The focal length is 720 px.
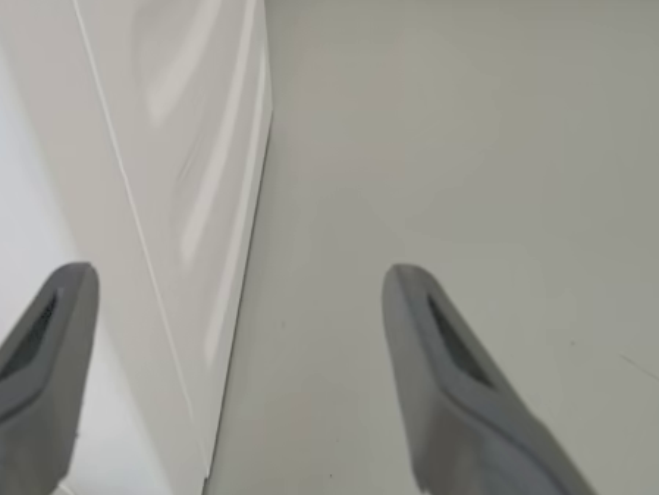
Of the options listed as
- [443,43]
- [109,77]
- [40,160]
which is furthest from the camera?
[443,43]

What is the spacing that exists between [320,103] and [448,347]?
625 mm

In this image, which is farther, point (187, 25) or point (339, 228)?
point (339, 228)

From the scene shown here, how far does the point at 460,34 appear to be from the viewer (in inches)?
30.43

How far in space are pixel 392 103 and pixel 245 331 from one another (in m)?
0.289

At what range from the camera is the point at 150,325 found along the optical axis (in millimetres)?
302

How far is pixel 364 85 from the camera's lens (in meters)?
0.716

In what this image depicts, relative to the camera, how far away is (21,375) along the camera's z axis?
2.94 inches

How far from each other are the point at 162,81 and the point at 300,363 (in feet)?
0.900

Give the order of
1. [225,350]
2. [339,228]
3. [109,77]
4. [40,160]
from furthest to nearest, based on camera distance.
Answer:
[339,228], [225,350], [109,77], [40,160]

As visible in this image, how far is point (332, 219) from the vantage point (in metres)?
0.603

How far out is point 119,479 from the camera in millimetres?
341

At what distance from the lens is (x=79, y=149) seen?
0.707 ft

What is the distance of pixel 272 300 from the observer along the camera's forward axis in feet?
1.807

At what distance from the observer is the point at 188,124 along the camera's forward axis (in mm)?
346

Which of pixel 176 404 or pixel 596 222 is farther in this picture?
pixel 596 222

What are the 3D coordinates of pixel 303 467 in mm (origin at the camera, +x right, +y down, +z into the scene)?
(-19, 138, 472)

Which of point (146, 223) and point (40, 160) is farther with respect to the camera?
point (146, 223)

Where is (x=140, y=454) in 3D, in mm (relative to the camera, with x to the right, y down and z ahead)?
(-85, 92, 321)

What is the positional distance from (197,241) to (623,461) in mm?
296

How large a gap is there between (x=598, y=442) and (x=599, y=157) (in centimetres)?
27.2

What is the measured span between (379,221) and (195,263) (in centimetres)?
25.6

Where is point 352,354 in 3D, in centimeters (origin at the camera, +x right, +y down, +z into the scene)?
(1.4, 7.5, 52.6)
